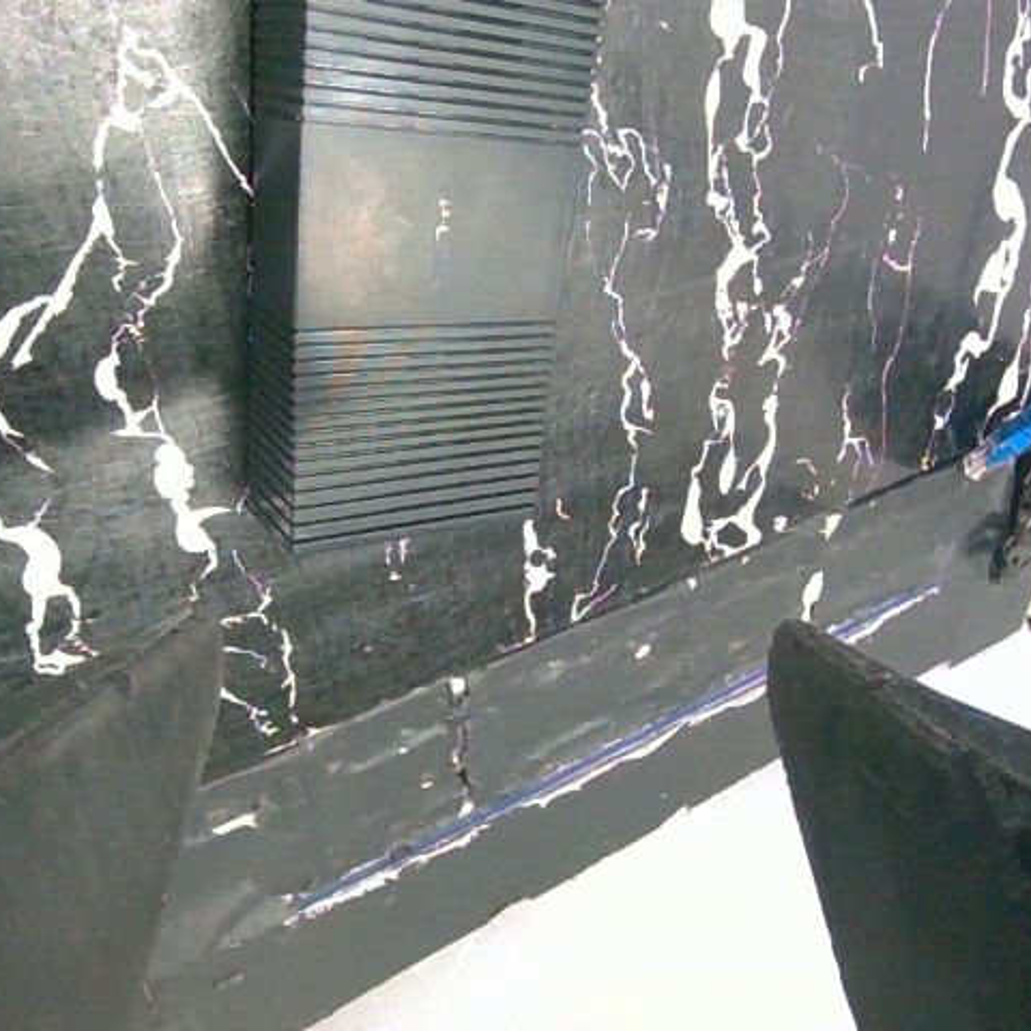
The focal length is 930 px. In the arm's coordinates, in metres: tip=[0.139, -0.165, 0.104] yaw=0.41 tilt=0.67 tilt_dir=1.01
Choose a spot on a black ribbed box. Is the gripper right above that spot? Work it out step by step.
Black ribbed box: at (417, 258)
Going straight down, the gripper lands at: (318, 471)
Offset right in the picture ≈ 0.027 m
Offset up in the picture ≈ 0.042 m
Picture right, in the arm's axes = (cos(yaw), sin(yaw)) = (cos(0.41), sin(0.41)) = (0.917, 0.399)
Picture up, in the arm's axes = (-sin(yaw), cos(yaw)) = (-0.399, 0.917)
Move = offset right * picture right + offset up * picture up = 0.027 * (0.917, 0.399) + 0.042 * (-0.399, 0.917) = (0.008, 0.049) m
New position = tip + move = (0.139, -0.165) + (0.008, 0.049) = (0.147, -0.116) m
Length of the move = sqrt(0.008^2 + 0.049^2) = 0.050 m
Lined up (within 0.02 m)? 0.050 >= 0.02, so no
